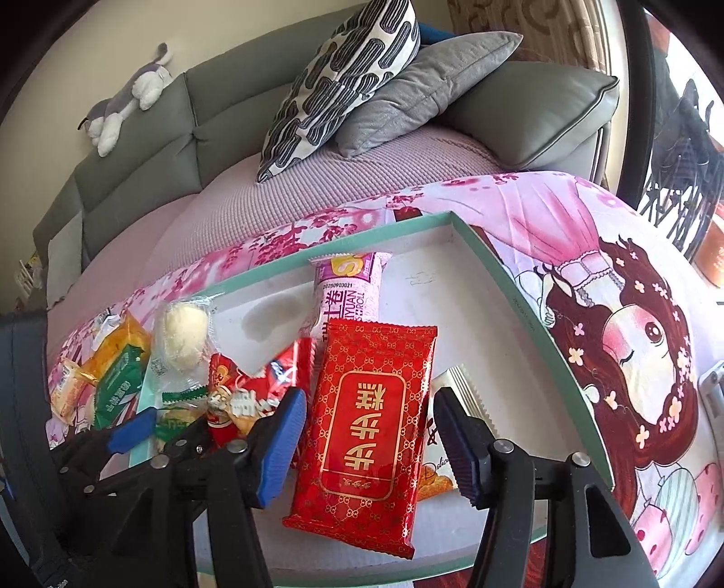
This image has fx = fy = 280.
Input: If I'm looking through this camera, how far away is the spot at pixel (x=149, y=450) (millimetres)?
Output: The spot at pixel (x=149, y=450) appears at a camera distance of 149 millimetres.
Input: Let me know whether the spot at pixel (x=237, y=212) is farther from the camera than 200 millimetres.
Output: yes
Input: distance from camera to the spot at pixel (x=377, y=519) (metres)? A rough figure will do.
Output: The spot at pixel (x=377, y=519) lies at roughly 0.09 metres from the camera.
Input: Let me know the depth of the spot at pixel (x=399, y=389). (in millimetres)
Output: The range from the camera to the spot at pixel (x=399, y=389) is 125 millimetres.
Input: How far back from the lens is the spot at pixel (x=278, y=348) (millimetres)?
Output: Measured from the camera, the spot at pixel (x=278, y=348) is 202 millimetres away.
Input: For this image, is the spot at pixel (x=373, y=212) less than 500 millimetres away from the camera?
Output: yes
